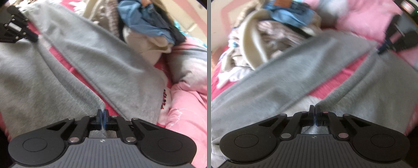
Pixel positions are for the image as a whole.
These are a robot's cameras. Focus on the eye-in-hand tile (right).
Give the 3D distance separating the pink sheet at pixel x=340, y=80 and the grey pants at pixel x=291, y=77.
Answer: ~12.9 cm.
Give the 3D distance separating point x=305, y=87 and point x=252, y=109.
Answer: ~14.4 cm.
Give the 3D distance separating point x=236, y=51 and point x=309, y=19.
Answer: ~32.4 cm.
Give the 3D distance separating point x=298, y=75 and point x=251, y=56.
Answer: ~17.6 cm.
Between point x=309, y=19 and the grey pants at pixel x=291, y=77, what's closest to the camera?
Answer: The grey pants at pixel x=291, y=77.
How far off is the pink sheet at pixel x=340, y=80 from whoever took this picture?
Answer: ~23.6 cm.
